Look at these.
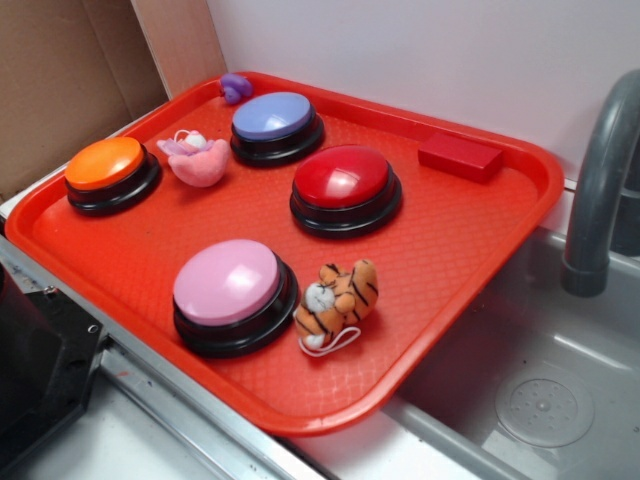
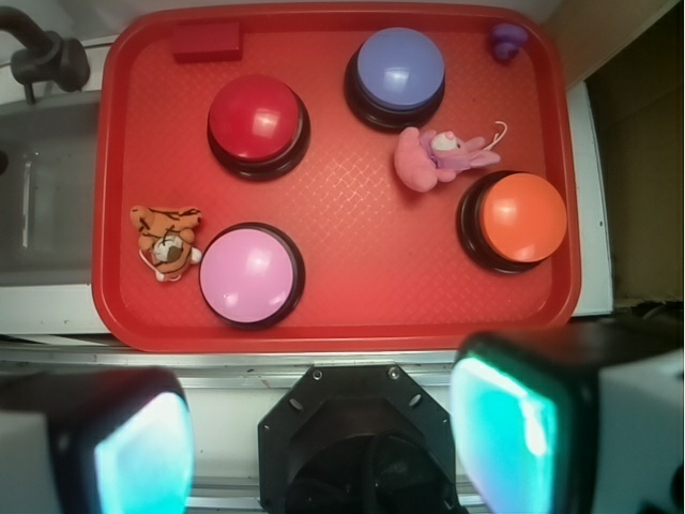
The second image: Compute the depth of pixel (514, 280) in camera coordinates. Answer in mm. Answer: 306
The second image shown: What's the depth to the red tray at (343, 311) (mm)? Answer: 299
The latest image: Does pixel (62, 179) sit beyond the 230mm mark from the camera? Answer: Yes
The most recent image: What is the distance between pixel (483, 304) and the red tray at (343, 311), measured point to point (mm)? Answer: 122
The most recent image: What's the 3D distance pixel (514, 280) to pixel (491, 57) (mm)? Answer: 208
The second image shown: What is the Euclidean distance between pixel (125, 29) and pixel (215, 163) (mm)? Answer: 153
